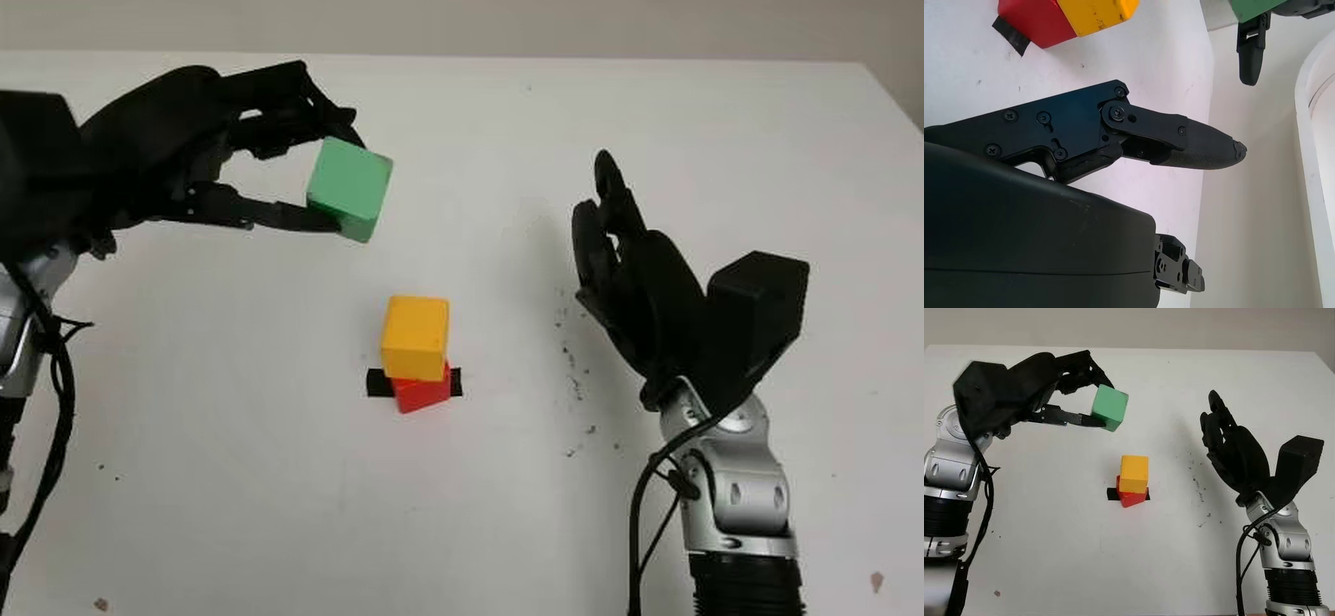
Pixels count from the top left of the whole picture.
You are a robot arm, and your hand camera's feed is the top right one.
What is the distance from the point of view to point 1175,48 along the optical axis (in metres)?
0.570

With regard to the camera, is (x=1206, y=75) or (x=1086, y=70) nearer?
(x=1086, y=70)

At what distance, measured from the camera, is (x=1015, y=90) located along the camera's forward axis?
20.6 centimetres

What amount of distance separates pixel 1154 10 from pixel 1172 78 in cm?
13.7

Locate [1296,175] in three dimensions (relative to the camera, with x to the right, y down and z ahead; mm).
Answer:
(545, 71, 845)

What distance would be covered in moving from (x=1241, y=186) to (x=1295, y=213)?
0.605 ft

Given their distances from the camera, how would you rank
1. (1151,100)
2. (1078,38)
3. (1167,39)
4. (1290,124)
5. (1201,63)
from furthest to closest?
(1290,124)
(1201,63)
(1167,39)
(1151,100)
(1078,38)

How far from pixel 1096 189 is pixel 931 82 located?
188mm

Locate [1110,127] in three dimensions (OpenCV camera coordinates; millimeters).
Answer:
(-8, -9, 87)

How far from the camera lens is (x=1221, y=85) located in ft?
4.188

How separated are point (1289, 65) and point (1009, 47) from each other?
131.4 cm

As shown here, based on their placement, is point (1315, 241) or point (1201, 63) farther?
point (1201, 63)

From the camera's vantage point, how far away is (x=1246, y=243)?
78.5cm

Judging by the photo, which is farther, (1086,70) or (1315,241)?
(1315,241)

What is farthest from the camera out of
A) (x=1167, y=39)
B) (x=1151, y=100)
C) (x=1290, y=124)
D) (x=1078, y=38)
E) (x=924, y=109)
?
(x=1290, y=124)

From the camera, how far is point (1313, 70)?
0.955 m

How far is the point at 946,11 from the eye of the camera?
164mm

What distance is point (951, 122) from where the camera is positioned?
0.163 m

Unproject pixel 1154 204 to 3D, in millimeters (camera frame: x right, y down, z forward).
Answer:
(33, 84, 434)

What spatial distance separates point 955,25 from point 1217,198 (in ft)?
2.910

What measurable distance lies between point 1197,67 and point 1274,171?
466 millimetres

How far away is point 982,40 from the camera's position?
0.184 m

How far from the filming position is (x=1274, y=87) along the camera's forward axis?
1.125m
